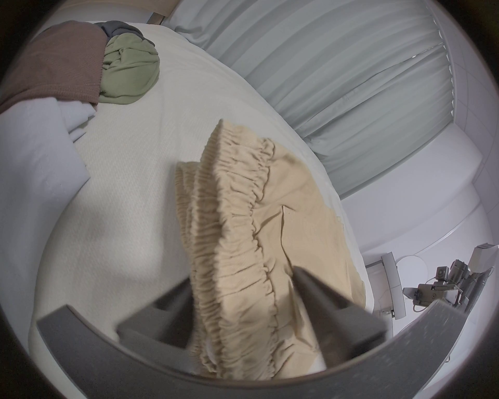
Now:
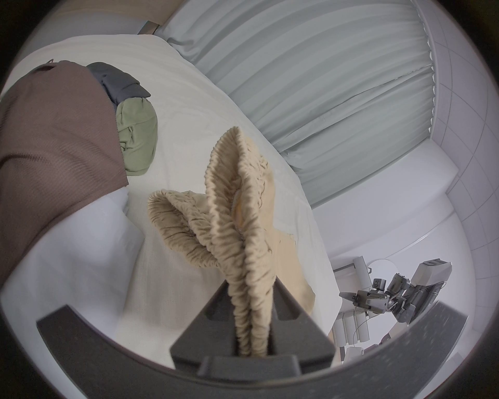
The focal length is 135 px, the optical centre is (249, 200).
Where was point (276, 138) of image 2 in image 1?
[298, 123]
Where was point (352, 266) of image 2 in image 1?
[380, 264]
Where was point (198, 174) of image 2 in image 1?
[210, 120]
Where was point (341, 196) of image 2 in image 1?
[368, 187]
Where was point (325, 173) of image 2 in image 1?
[352, 160]
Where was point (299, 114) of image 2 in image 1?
[320, 94]
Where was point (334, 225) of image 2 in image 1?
[362, 219]
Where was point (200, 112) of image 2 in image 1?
[214, 76]
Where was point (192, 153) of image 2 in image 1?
[204, 100]
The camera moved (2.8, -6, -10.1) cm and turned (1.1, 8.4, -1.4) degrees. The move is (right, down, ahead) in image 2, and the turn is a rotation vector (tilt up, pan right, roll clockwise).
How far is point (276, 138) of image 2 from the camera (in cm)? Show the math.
In image 1: (298, 123)
Lens distortion: too large to triangulate
Estimated depth ~ 125.0 cm
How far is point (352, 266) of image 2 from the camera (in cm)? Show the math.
In image 1: (380, 264)
Lens distortion: too large to triangulate
Estimated depth ~ 178.1 cm
